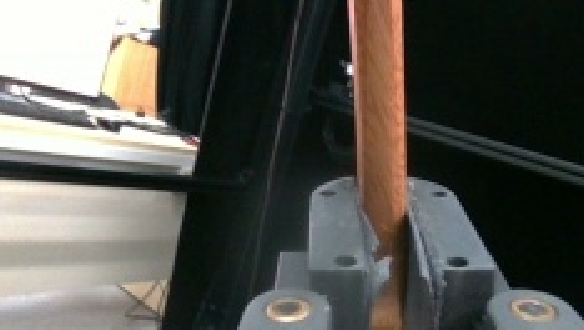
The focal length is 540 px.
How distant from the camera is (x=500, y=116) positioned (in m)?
1.18

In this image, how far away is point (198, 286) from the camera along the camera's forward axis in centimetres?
147.1

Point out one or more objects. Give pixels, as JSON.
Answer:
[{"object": "handle", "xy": [375, 41]}]

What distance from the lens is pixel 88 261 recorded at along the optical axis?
164.8 cm

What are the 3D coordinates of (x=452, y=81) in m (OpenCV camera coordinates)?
(0.381, -0.197, 1.261)

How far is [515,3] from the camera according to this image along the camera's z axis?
3.845ft

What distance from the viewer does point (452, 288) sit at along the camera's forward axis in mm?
77

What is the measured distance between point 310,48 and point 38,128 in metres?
0.73

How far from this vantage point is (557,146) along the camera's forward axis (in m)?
1.10

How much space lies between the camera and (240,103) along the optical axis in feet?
4.57

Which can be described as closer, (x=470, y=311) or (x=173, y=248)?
(x=470, y=311)

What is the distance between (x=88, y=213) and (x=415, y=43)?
1034 millimetres

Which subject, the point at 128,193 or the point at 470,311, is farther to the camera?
the point at 128,193

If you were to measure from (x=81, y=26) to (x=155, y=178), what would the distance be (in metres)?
0.68

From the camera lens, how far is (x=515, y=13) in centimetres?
117.1

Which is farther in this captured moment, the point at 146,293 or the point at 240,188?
the point at 146,293

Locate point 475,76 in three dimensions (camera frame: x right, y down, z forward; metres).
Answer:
(0.422, -0.203, 1.224)

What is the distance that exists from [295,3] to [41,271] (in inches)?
40.03
